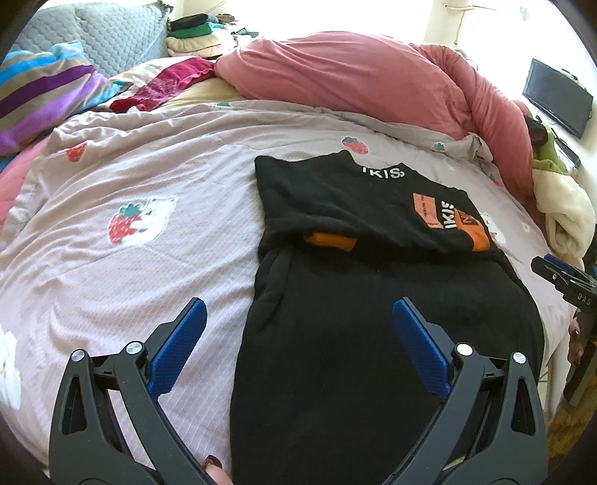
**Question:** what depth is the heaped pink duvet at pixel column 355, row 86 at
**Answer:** 453 mm

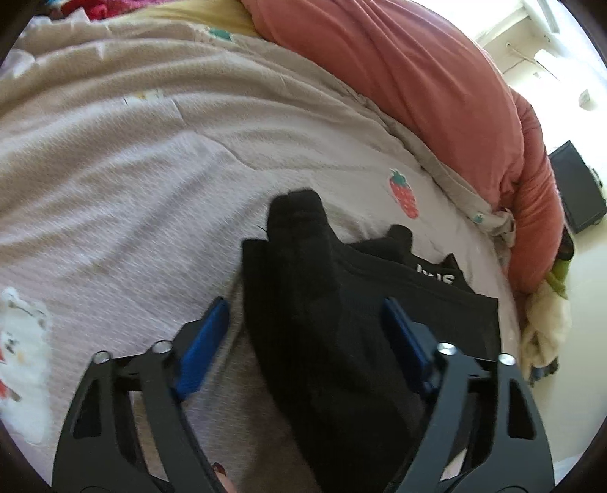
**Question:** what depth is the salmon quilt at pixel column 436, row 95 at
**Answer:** 263 mm

